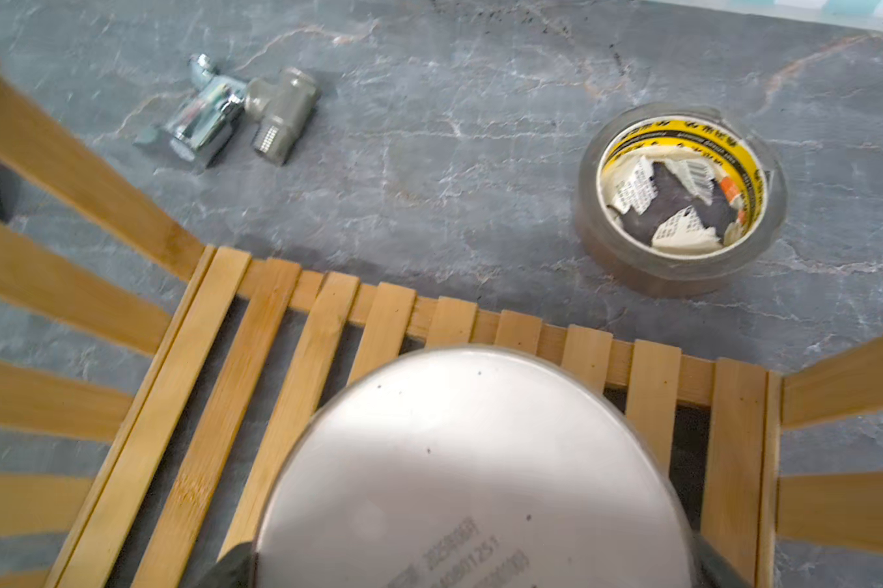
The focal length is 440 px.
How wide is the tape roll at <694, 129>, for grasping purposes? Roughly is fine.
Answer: I'd estimate 10cm.
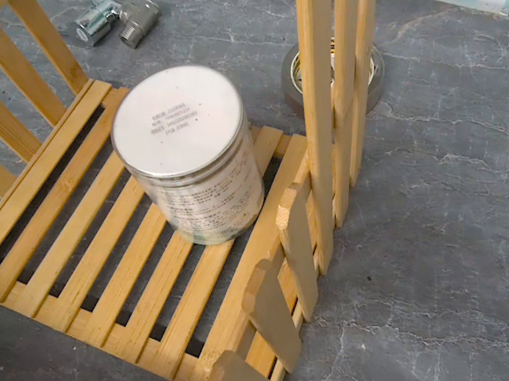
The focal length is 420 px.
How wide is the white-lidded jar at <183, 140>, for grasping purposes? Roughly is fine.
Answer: I'd estimate 8cm.
